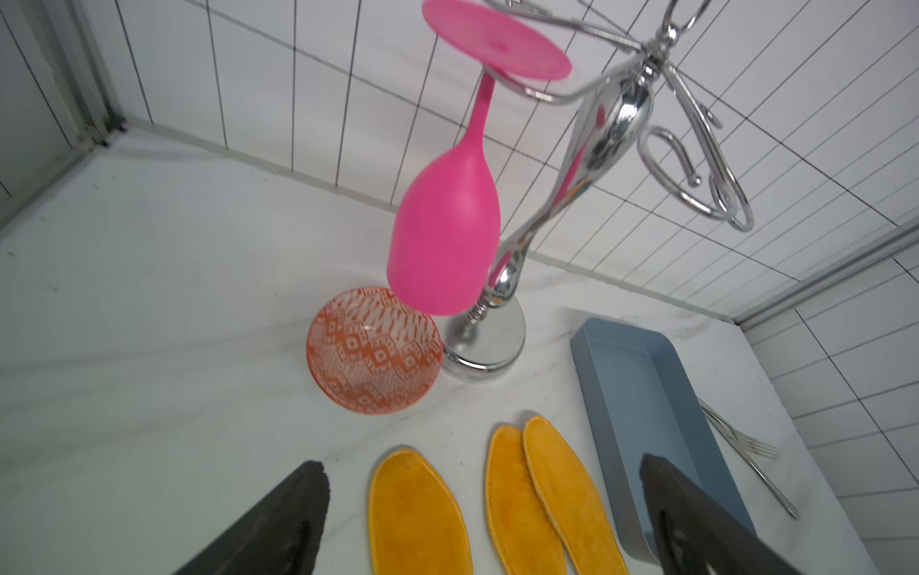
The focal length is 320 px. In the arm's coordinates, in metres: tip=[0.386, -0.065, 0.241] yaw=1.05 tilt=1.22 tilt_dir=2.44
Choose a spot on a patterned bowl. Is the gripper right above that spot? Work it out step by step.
Patterned bowl: pixel (372, 349)
Spot straight below the gripper: (344, 539)
Gap right in the image ≈ -0.011 m (measured in the arm's xy plane; from this camera angle, the point appears right of the landing spot)
Gap up in the image ≈ 0.141 m
Image right, in the arm's axes = (cos(yaw), sin(yaw)) = (cos(1.05), sin(1.05)) = (0.498, 0.867)
Image up, in the arm's axes = (-sin(yaw), cos(yaw)) = (-0.867, 0.498)
Move = gap right · image right + gap up · image up = -0.011 · (0.498, 0.867) + 0.141 · (-0.867, 0.498) = (-0.128, 0.061) m
Target = tip + move = (0.386, -0.065) + (-0.128, 0.061) = (0.258, -0.004) m
Length of the move = √((-0.128)² + 0.061²) = 0.142 m
Lined up (within 0.02 m)? 0.142 ≥ 0.02, so no
